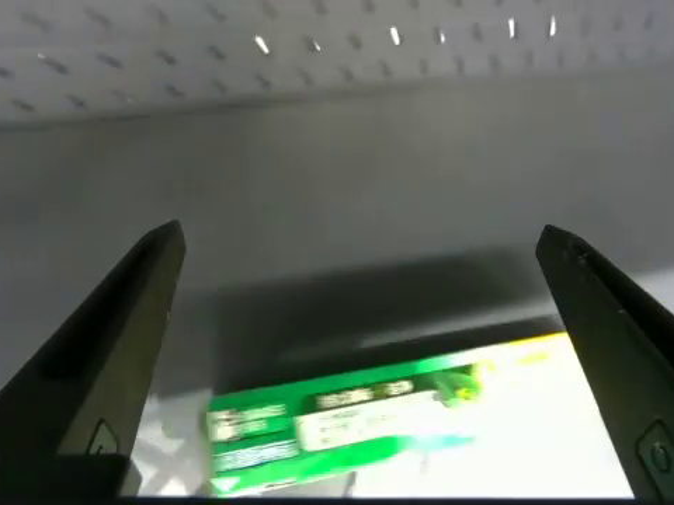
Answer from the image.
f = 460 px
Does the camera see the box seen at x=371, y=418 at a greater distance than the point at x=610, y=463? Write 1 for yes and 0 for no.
0
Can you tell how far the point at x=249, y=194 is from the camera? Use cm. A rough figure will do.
Approximately 24 cm.
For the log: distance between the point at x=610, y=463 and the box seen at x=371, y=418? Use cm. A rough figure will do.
Approximately 12 cm.
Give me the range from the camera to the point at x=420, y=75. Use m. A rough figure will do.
Approximately 0.28 m.
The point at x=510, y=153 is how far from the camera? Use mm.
Approximately 274 mm.
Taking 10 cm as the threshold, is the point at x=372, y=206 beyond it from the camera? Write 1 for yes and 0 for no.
1
